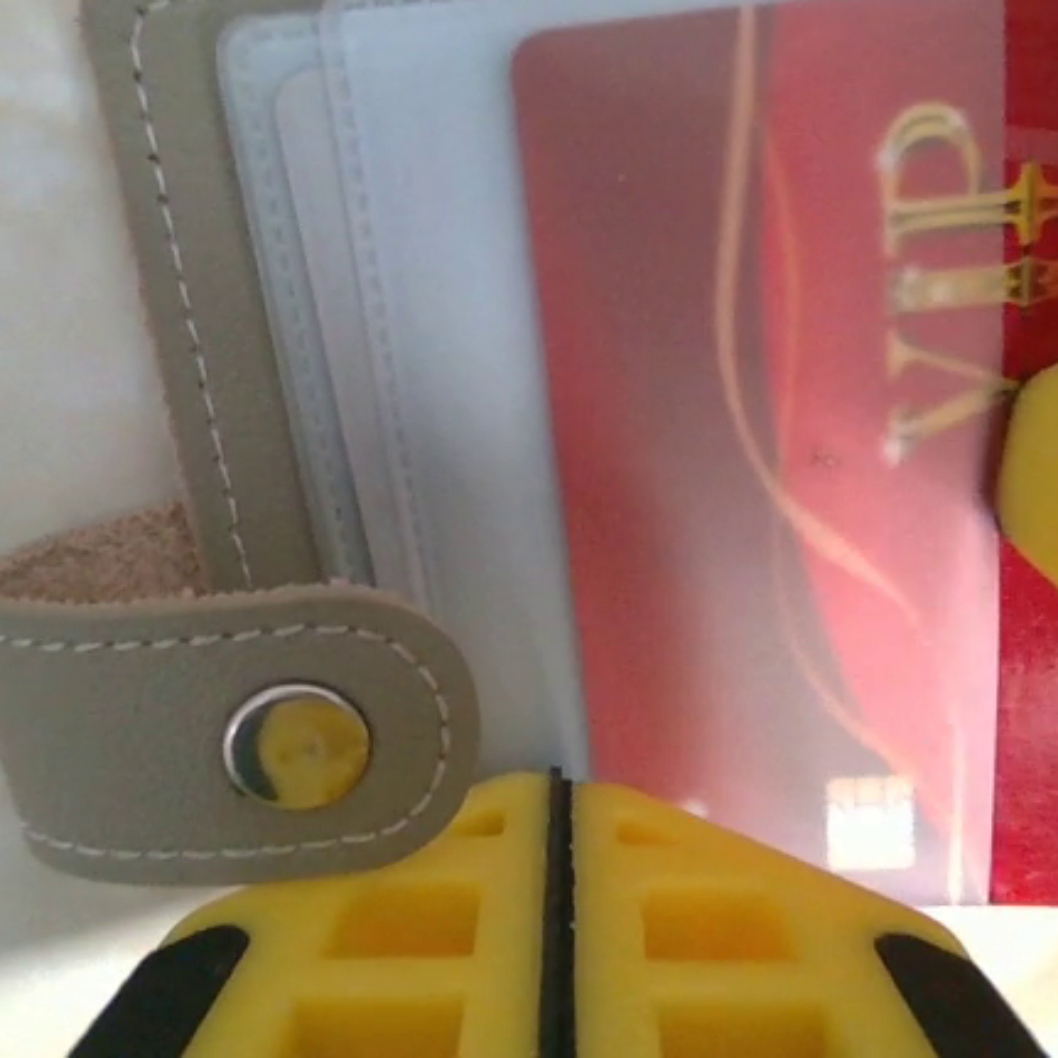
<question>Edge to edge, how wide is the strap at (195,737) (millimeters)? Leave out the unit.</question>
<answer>31</answer>
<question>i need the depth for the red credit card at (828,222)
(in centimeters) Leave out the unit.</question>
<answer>8.0</answer>
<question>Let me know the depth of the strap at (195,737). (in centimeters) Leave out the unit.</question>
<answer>6.4</answer>
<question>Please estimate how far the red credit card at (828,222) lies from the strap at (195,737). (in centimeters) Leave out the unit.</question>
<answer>6.2</answer>
